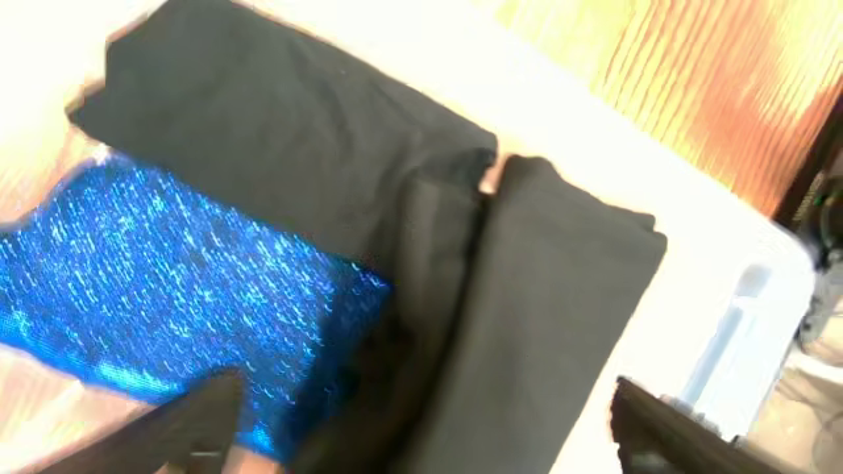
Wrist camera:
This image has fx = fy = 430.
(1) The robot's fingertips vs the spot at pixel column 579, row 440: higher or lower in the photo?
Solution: Higher
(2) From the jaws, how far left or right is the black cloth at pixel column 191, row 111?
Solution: 116mm to the left
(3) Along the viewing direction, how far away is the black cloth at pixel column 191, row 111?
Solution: Roughly 214mm
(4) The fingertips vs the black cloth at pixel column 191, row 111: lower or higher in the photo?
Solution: Lower
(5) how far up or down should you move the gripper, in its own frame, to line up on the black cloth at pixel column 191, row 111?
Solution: 35mm up
